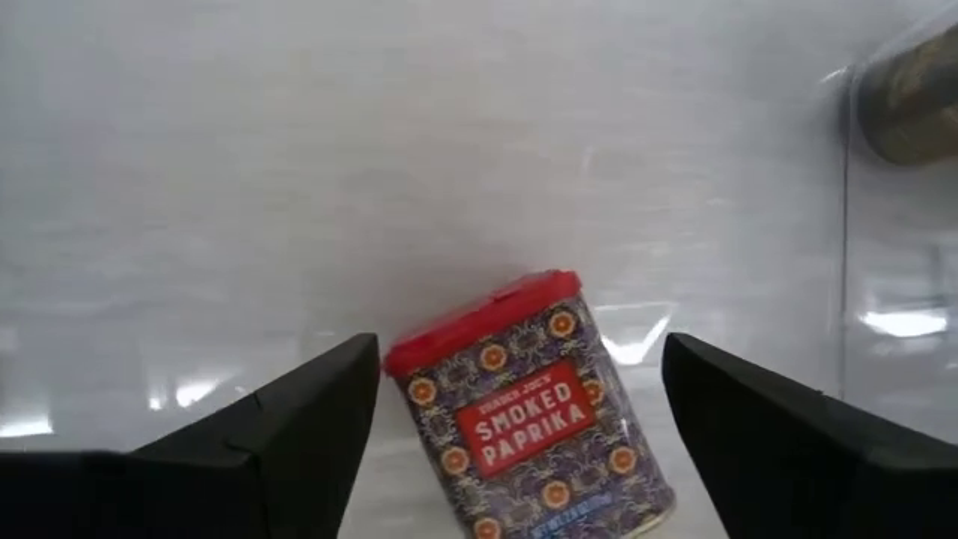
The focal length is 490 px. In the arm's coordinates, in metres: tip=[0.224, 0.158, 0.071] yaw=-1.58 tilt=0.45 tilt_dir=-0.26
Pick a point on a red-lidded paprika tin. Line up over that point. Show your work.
Red-lidded paprika tin: pixel (503, 373)
Going straight down, the gripper lands at: (506, 349)
Offset right in the picture ≈ -0.001 m
Offset up in the picture ≈ -0.007 m
Picture right, in the arm's axes = (cos(yaw), sin(yaw)) = (cos(-1.58), sin(-1.58)) = (-0.009, -1.000)
Picture up, in the arm's axes = (-sin(yaw), cos(yaw)) = (1.000, -0.009)
Move = offset right · picture right + offset up · picture up = -0.001 · (-0.009, -1.000) + (-0.007) · (1.000, -0.009) = (-0.007, 0.001) m
New position = tip + move = (0.224, 0.158) + (-0.007, 0.001) = (0.217, 0.159) m
Distance to move = √((-0.007)² + 0.001²) = 0.007 m
Lined up before the move (within 0.02 m)? 0.007 < 0.02, so yes
